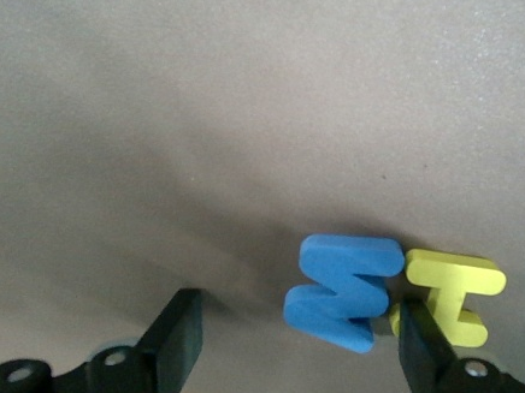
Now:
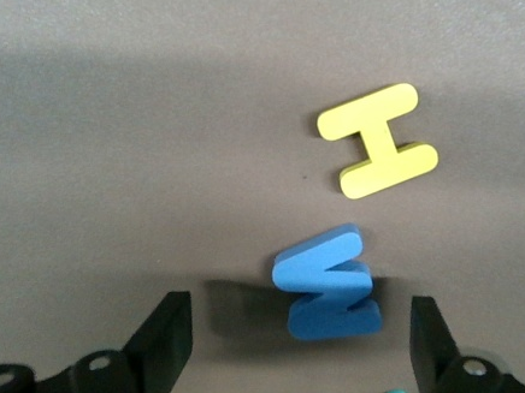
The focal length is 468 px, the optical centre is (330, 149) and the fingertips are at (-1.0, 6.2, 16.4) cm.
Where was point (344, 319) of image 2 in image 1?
[341, 327]
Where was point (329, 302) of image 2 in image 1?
[337, 305]
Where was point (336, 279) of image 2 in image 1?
[357, 287]
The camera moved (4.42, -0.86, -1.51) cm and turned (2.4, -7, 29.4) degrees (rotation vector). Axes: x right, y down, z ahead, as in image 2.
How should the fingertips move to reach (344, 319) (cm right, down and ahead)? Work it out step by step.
Match in image 1: (341, 327)
Lens distortion: small
Corrected for the turn = (341, 327) rotated by (-2.4, 7, -29.4) degrees = (492, 309)
Shift in x = 492 - 344 = 148 px
Pixels from centre = 492 - 330 = 162 px
Depth = (focal length · move right - pixels from centre · move ahead) / shift = (468 · 4.42 - 162 · (-1.51)) / 148 = (2068.56 - (-244.62)) / 148 = 2313.18 / 148 = 15.6 cm
Right of the camera = (x - centre x) · depth / focal length = (344 - 330) · 15.6 / 468 = 0.5 cm
Down from the camera = (y - centre y) · depth / focal length = (319 - 149) · 15.6 / 468 = 5.7 cm
From the fingertips = (right, down, depth) - fingertips = (0.5, 5.7, 15.6) - (-1.0, 6.2, 16.4) = (1.5, -0.5, -0.8) cm
Would closing now pinch that exact spot? yes
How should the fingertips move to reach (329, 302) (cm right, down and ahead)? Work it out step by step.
Match in image 1: (337, 305)
Lens distortion: small
Corrected for the turn = (337, 305) rotated by (-2.4, 7, -29.4) degrees = (476, 290)
Shift in x = 476 - 329 = 147 px
Pixels from centre = 476 - 330 = 146 px
Depth = (focal length · move right - pixels from centre · move ahead) / shift = (468 · 4.42 - 146 · (-1.51)) / 147 = (2068.56 - (-220.46)) / 147 = 2289.02 / 147 = 15.6 cm
Right of the camera = (x - centre x) · depth / focal length = (329 - 330) · 15.6 / 468 = 0.0 cm
Down from the camera = (y - centre y) · depth / focal length = (302 - 149) · 15.6 / 468 = 5.1 cm
From the fingertips = (right, down, depth) - fingertips = (0.0, 5.1, 15.6) - (-1.0, 6.2, 16.4) = (1.0, -1.1, -0.8) cm
Would closing now pinch that exact spot? maybe
